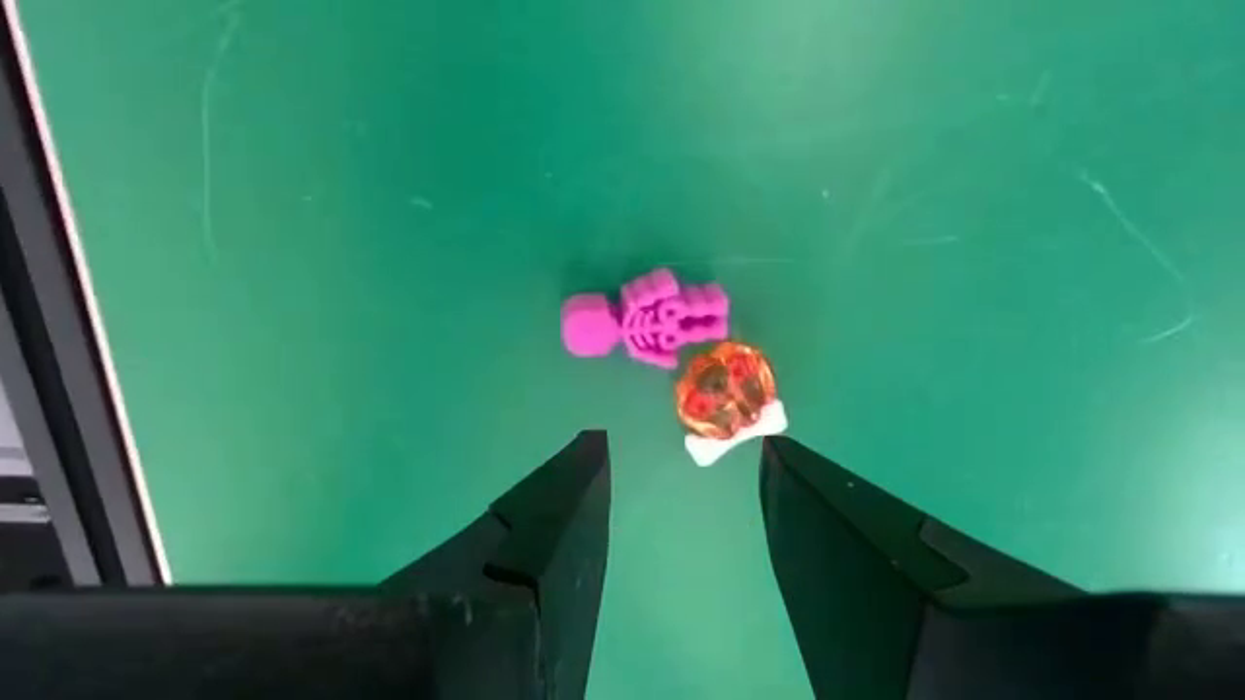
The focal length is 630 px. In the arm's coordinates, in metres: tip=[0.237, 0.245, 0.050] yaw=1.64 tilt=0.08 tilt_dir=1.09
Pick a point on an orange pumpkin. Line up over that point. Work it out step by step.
Orange pumpkin: at (724, 385)
Going straight down, the gripper lands at: (675, 405)
Gap right in the picture ≈ 0.009 m
Gap up in the picture ≈ 0.004 m
Picture right, in the arm's axes = (cos(yaw), sin(yaw)) = (cos(1.64), sin(1.64)) = (-0.069, 0.998)
Picture up, in the arm's axes = (-sin(yaw), cos(yaw)) = (-0.998, -0.069)
Move = gap right × picture right + gap up × picture up = 0.009 × (-0.069, 0.998) + 0.004 × (-0.998, -0.069) = (-0.005, 0.009) m
Target = tip + move = (0.237, 0.245) + (-0.005, 0.009) = (0.232, 0.254) m
Distance to move = √((-0.005)² + 0.009²) = 0.010 m
Already lined up (within 0.02 m)? 0.010 < 0.02, so yes
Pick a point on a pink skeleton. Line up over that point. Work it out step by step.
Pink skeleton: at (642, 319)
Going straight down, the gripper lands at: (675, 405)
Gap right in the picture ≈ -0.007 m
Gap up in the picture ≈ 0.017 m
Picture right, in the arm's axes = (cos(yaw), sin(yaw)) = (cos(1.64), sin(1.64)) = (-0.069, 0.998)
Picture up, in the arm's axes = (-sin(yaw), cos(yaw)) = (-0.998, -0.069)
Move = gap right × picture right + gap up × picture up = -0.007 × (-0.069, 0.998) + 0.017 × (-0.998, -0.069) = (-0.016, -0.008) m
Target = tip + move = (0.237, 0.245) + (-0.016, -0.008) = (0.221, 0.237) m
Distance to move = √((-0.016)² + (-0.008)²) = 0.018 m
Already lined up (within 0.02 m)? 0.018 < 0.02, so yes
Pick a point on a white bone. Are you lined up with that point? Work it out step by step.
White bone: at (734, 438)
Going straight down, the gripper lands at: (675, 405)
Gap right in the picture ≈ 0.012 m
Gap up in the picture ≈ -0.006 m
Picture right, in the arm's axes = (cos(yaw), sin(yaw)) = (cos(1.64), sin(1.64)) = (-0.069, 0.998)
Picture up, in the arm's axes = (-sin(yaw), cos(yaw)) = (-0.998, -0.069)
Move = gap right × picture right + gap up × picture up = 0.012 × (-0.069, 0.998) + (-0.006) × (-0.998, -0.069) = (0.005, 0.012) m
Target = tip + move = (0.237, 0.245) + (0.005, 0.012) = (0.242, 0.257) m
Distance to move = √(0.005² + 0.012²) = 0.013 m
Lined up (within 0.02 m)? 0.013 < 0.02, so yes
